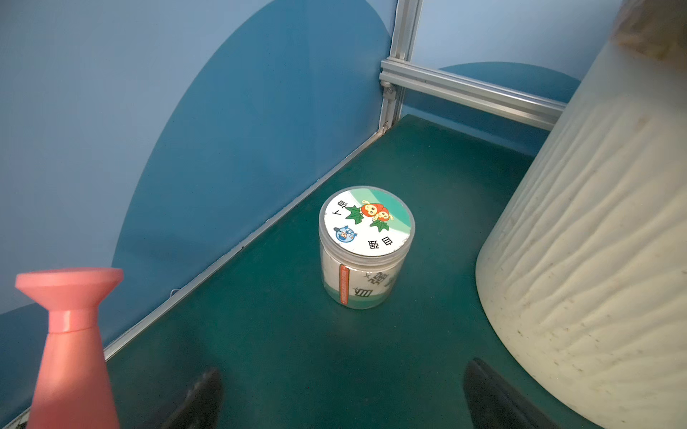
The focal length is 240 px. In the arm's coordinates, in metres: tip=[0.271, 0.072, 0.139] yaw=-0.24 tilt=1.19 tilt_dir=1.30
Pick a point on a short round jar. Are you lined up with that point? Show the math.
Short round jar: pixel (366, 245)
Where the gripper would land, going straight down: (329, 412)
Gap right in the picture ≈ 0.025 m
Gap up in the picture ≈ 0.092 m
Picture right, in the arm's axes = (cos(yaw), sin(yaw)) = (cos(-0.24), sin(-0.24)) = (0.971, -0.238)
Picture up, in the arm's axes = (-sin(yaw), cos(yaw)) = (0.238, 0.971)
Move = gap right · picture right + gap up · picture up = 0.025 · (0.971, -0.238) + 0.092 · (0.238, 0.971) = (0.046, 0.083) m
Target = tip + move = (0.271, 0.072) + (0.046, 0.083) = (0.317, 0.155) m
Distance to move = √(0.046² + 0.083²) = 0.095 m
Lined up (within 0.02 m)? 0.095 ≥ 0.02, so no
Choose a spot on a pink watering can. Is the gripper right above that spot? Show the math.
Pink watering can: pixel (70, 353)
Where the gripper would land, going straight down: (329, 412)
Gap right in the picture ≈ -0.141 m
Gap up in the picture ≈ 0.014 m
Picture right, in the arm's axes = (cos(yaw), sin(yaw)) = (cos(-0.24), sin(-0.24)) = (0.971, -0.238)
Picture up, in the arm's axes = (-sin(yaw), cos(yaw)) = (0.238, 0.971)
Move = gap right · picture right + gap up · picture up = -0.141 · (0.971, -0.238) + 0.014 · (0.238, 0.971) = (-0.134, 0.047) m
Target = tip + move = (0.271, 0.072) + (-0.134, 0.047) = (0.137, 0.119) m
Distance to move = √((-0.134)² + 0.047²) = 0.142 m
Lined up (within 0.02 m)? 0.142 ≥ 0.02, so no
